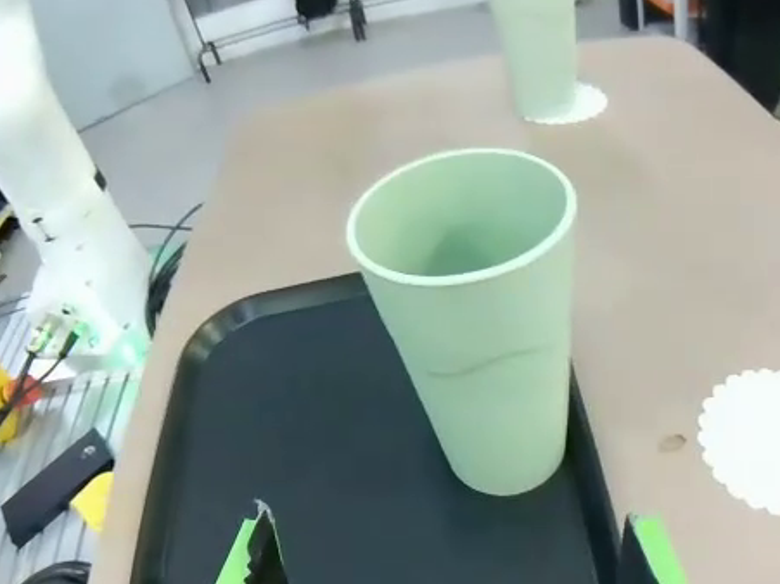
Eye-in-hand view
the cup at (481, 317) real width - 0.073 m
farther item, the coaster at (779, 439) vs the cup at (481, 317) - The coaster
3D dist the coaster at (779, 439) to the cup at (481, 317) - 0.207 m
